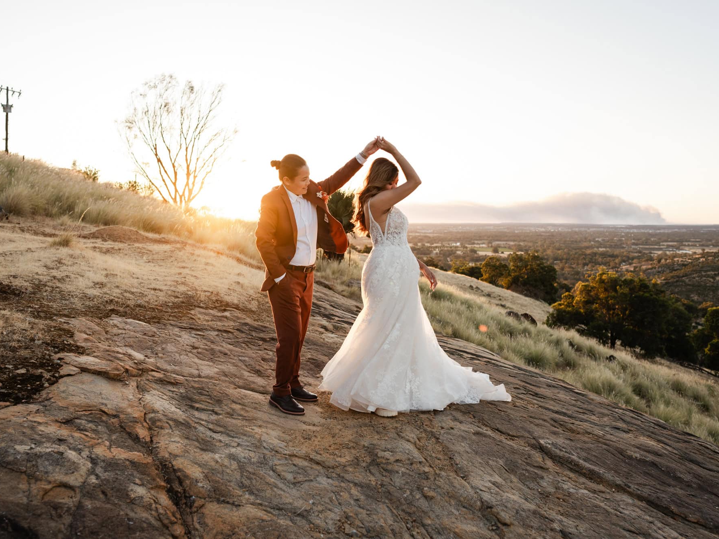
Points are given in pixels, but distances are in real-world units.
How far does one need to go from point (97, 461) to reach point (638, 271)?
72.8 meters

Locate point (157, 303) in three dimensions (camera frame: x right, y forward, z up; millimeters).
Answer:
(-2523, 5599, -419)

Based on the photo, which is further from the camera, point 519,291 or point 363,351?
point 519,291

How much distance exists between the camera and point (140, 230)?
40.0 feet

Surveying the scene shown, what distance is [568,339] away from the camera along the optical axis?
1434cm

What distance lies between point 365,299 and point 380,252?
0.48 metres

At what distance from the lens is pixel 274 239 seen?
378 centimetres

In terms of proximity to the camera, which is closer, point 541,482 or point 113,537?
point 113,537

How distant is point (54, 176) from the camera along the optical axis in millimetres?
16384

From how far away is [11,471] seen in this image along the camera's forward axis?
2.13 meters

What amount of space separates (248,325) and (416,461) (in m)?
3.27

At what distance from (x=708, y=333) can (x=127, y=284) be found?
96.9 feet

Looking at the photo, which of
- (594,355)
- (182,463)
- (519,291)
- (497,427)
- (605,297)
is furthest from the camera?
(519,291)

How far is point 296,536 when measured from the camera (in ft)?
7.40

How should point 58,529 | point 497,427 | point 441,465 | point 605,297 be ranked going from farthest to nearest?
point 605,297 > point 497,427 > point 441,465 > point 58,529

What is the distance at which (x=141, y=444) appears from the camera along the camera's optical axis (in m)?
2.65

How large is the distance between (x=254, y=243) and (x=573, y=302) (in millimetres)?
24096

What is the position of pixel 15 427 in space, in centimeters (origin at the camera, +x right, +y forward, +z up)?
(-188, 246, -86)

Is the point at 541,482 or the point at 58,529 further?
the point at 541,482

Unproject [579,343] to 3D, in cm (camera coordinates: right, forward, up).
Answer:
(685, 1395, -232)

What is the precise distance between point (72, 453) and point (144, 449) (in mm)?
370

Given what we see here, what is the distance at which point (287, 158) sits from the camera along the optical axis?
12.5ft

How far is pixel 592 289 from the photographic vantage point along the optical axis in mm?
29170
